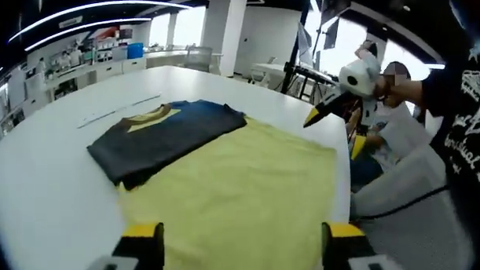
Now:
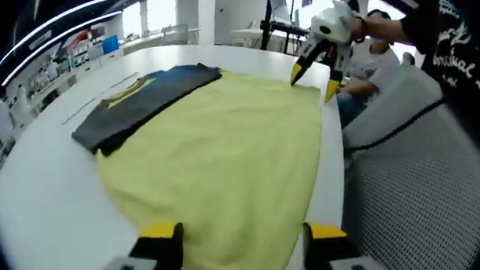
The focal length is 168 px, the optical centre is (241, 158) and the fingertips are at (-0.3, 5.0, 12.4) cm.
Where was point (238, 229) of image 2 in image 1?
out of view
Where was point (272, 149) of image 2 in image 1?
[291, 216]
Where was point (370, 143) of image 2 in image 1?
[376, 214]
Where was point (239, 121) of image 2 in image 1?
[262, 182]
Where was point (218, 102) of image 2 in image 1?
[243, 155]
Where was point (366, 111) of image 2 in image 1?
[377, 180]
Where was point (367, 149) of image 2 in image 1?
[372, 220]
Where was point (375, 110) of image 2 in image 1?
[386, 182]
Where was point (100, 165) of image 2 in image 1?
[121, 198]
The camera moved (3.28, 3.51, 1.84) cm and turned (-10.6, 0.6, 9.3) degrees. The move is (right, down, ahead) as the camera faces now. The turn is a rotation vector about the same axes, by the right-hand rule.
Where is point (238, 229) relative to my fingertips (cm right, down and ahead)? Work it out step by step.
In image 1: out of view, so can't triangulate
Depth ~ 12.4 cm
Right of the camera ~ -0.3 cm
Down from the camera ~ 5.6 cm
From the fingertips = (right, down, depth) - fingertips = (-0.3, 5.6, 12.4) - (-0.3, 5.0, 12.4) = (0.0, 0.6, 0.0) cm
Would closing now pinch that exact spot? yes
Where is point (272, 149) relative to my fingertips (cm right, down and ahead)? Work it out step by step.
In image 1: (291, 216)
Lens distortion: too large to triangulate
Depth ~ 18.9 cm
Right of the camera = (x - centre x) * depth / focal length = (272 - 241) * 18.9 / 168 = 3.5 cm
Down from the camera = (y - centre y) * depth / focal length = (149 - 158) * 18.9 / 168 = -1.0 cm
From the fingertips = (right, down, depth) - fingertips = (3.5, -1.0, 18.9) - (-0.3, 5.0, 12.4) = (3.8, -6.0, 6.5) cm
Would closing now pinch that exact spot? no
